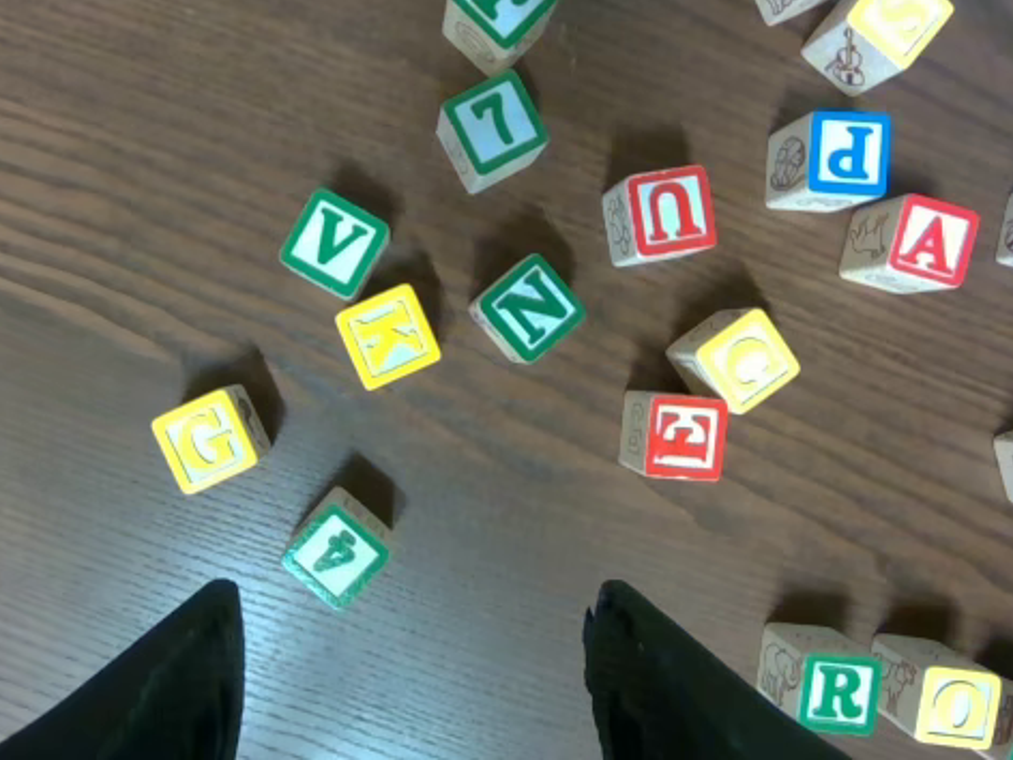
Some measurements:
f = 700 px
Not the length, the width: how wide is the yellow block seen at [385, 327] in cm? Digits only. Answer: 2.9
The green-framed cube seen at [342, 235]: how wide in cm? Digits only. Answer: 3.1
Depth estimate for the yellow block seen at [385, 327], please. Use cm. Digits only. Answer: 25.0
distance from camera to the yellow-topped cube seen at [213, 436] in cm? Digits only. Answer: 25.0
